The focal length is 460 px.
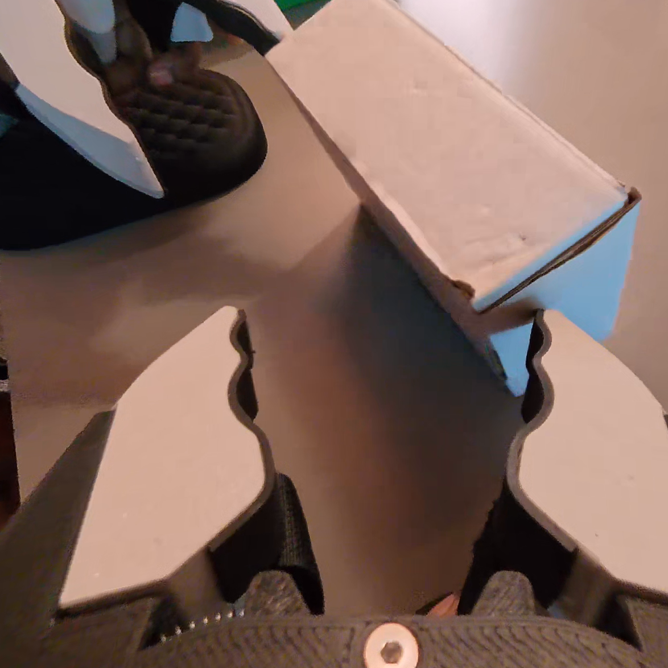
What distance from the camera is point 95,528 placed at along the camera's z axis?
0.071 meters

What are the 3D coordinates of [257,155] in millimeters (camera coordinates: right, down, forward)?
(-46, -116, 309)

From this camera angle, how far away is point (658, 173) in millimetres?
266

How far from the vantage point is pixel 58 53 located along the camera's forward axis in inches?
7.28

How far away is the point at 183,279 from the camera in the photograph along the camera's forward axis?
10.72 inches

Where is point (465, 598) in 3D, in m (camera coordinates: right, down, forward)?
(0.050, 0.098, 0.163)

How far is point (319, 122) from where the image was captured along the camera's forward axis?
16.8cm

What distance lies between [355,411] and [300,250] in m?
0.107

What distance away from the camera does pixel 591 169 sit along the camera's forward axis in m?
0.117

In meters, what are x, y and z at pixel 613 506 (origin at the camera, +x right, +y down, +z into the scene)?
(0.043, 0.027, 0.065)

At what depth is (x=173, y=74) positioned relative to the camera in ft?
0.809

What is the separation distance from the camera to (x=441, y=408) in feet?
0.684

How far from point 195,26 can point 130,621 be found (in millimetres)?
260

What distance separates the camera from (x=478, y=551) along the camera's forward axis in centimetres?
17.5
